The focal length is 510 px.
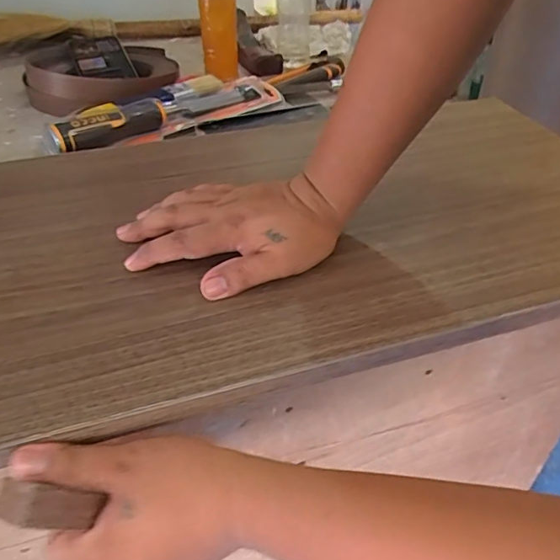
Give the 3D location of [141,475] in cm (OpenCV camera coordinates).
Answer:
(-7.6, 10.7, 28.5)

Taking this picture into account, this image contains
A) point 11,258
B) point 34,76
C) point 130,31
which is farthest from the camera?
point 130,31

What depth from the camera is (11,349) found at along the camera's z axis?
0.337 metres

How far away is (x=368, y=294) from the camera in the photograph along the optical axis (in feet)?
1.248

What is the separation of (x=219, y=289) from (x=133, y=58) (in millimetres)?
582

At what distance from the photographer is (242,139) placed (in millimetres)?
569

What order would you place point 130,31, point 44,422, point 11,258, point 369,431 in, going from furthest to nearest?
point 130,31
point 369,431
point 11,258
point 44,422

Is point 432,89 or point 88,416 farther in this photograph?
point 432,89

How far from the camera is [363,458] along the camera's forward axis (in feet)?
1.569

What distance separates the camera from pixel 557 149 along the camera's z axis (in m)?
0.561

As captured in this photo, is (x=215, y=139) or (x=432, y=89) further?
(x=215, y=139)

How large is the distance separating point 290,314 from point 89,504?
16.9 cm

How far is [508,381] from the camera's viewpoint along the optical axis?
1.587 ft

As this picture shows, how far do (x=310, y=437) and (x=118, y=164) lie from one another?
32.6cm

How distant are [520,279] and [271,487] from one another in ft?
0.816

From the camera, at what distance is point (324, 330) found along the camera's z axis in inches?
13.88

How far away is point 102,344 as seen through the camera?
341 mm

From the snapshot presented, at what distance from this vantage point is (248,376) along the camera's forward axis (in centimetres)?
32.2

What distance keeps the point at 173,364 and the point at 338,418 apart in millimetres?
165

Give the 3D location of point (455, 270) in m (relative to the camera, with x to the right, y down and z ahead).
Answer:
(0.137, -0.007, 0.400)

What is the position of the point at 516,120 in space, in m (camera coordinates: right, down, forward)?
(0.290, -0.196, 0.625)

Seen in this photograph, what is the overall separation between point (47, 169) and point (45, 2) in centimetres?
81.9

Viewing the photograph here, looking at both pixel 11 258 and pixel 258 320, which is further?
pixel 11 258
